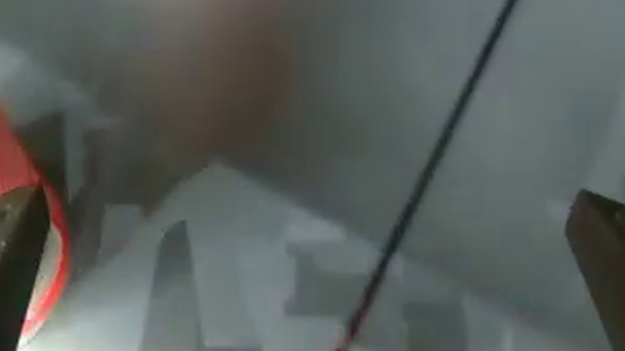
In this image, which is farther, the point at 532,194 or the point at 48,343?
the point at 532,194

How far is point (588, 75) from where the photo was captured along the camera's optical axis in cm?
27.7

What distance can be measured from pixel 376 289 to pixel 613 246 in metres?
0.121

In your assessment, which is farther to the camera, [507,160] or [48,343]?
[507,160]

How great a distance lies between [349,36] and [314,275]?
9.8 centimetres

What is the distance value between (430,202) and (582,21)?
0.357ft

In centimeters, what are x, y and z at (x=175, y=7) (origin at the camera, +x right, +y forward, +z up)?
(-5.3, 26.2, 6.4)

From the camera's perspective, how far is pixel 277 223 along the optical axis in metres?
0.229

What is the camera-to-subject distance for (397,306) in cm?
22.3

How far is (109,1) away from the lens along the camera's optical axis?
10.21 inches

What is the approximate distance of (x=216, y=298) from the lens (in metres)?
0.215

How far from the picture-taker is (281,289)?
0.219 metres

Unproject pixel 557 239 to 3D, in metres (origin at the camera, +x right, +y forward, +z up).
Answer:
(0.085, 0.243, -0.023)

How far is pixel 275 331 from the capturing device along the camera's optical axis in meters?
0.213

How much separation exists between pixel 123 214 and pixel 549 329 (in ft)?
0.480

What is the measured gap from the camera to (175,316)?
0.688 ft

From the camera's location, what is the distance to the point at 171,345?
205mm

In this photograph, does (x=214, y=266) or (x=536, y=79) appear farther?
(x=536, y=79)

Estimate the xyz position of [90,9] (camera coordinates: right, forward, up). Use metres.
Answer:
(-0.084, 0.257, 0.062)

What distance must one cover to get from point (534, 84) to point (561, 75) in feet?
0.040

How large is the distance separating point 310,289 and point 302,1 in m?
0.117
